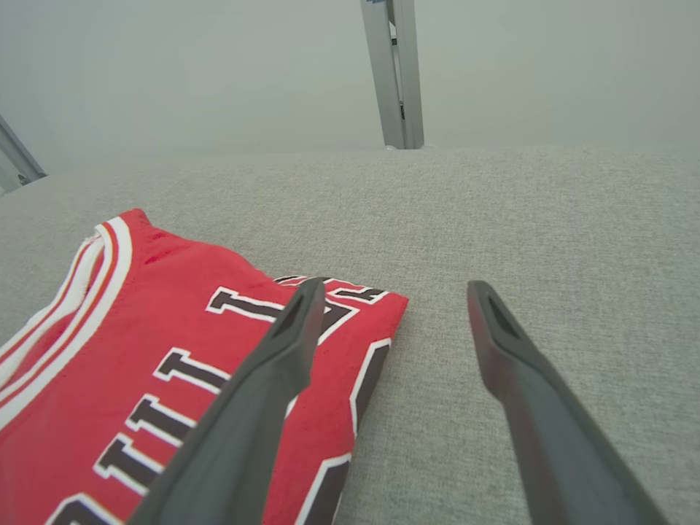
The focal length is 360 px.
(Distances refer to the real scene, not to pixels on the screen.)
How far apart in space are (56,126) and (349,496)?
110.4 centimetres

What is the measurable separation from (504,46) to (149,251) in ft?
1.799

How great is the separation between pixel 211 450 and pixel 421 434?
0.105m

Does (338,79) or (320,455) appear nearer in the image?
(320,455)

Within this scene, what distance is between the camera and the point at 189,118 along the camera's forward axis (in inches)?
29.96

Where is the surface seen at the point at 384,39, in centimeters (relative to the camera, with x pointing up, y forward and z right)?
(35.3, 55.8, 5.4)

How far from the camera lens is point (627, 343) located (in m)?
0.153

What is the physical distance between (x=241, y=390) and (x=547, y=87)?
62.9 centimetres

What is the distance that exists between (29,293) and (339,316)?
29.1 centimetres

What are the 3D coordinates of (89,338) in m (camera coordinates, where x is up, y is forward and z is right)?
(-0.038, 0.187, -0.129)

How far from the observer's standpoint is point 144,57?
2.306ft

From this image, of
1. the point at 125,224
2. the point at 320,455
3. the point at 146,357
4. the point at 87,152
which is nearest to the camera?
the point at 320,455

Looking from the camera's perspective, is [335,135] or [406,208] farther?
[335,135]

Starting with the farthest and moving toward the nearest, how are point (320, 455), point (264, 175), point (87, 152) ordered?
point (87, 152), point (264, 175), point (320, 455)

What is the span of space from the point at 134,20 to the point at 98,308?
2.289 ft

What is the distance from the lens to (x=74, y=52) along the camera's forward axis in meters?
0.741

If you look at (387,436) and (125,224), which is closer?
(387,436)

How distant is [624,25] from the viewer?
0.442 meters

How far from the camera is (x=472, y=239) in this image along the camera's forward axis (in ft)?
0.748

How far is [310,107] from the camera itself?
66.7 cm

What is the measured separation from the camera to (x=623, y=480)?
0.051 meters

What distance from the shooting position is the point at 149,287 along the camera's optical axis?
7.91 inches

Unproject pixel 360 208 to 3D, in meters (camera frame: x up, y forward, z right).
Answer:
(0.044, 0.287, 0.009)
